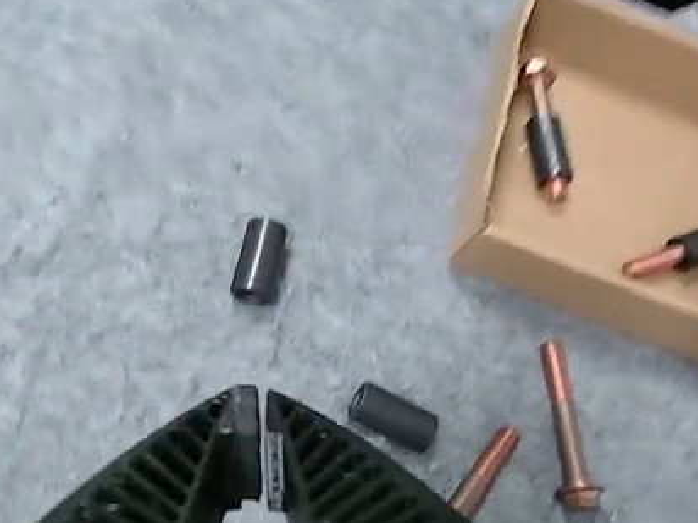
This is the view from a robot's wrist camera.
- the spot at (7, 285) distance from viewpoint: 311 mm.
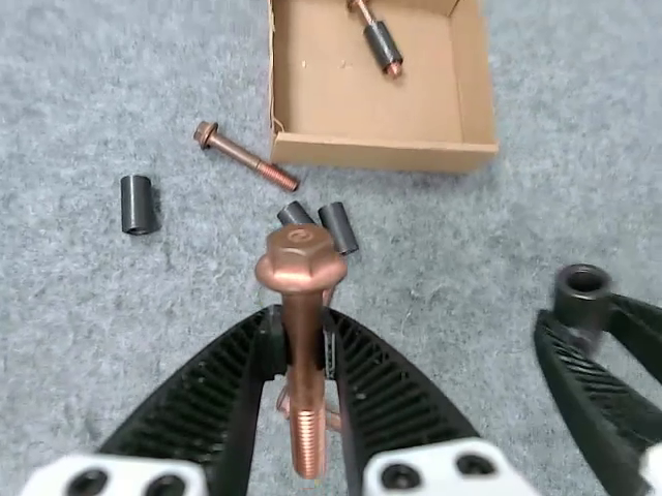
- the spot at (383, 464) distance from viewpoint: 74 mm.
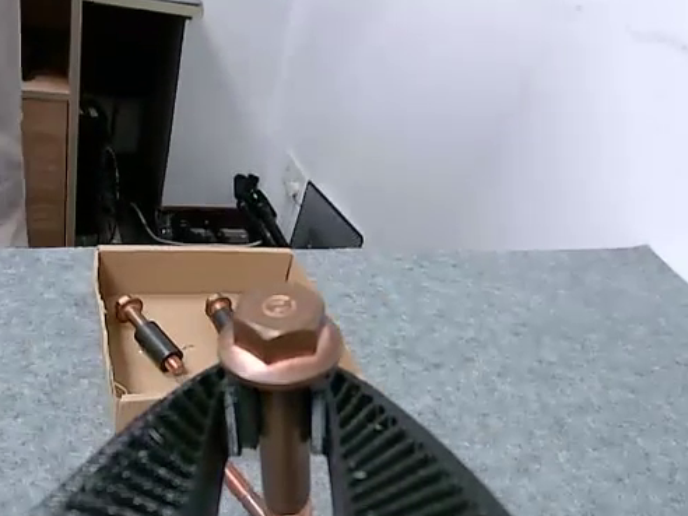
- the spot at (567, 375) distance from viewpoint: 514 mm.
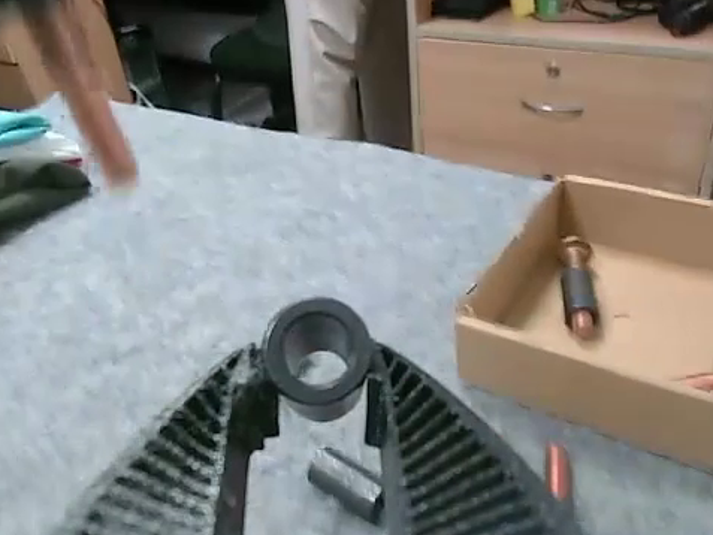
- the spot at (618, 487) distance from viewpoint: 266 mm.
